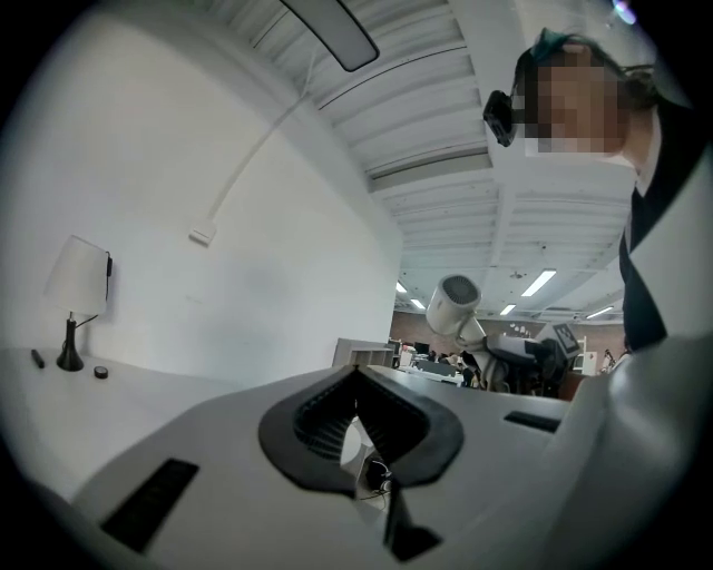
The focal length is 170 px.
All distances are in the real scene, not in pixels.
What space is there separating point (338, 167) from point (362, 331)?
1.416 meters

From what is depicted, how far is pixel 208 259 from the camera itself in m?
0.547

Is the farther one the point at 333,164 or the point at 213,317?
the point at 333,164

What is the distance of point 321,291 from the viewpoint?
3.548 ft

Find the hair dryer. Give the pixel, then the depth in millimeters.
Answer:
(451, 306), 234 millimeters

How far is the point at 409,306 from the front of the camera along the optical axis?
488.8 centimetres

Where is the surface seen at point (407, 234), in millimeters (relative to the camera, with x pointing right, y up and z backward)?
(756, 748, -2417)

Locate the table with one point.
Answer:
(66,390)

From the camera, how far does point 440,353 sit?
15.317 feet

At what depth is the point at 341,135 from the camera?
116.3cm

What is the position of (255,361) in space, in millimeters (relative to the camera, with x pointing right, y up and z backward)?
(-496, -381, -710)

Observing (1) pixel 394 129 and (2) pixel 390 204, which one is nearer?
(1) pixel 394 129

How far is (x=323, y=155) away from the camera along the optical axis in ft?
3.390

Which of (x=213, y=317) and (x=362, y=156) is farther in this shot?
(x=362, y=156)

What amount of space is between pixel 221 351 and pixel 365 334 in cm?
120.1

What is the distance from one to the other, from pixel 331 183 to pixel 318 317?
0.964 meters

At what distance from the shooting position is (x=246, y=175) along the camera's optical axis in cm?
63.4

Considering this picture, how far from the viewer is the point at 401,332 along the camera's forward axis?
517.0cm

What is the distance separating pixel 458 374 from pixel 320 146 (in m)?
4.444
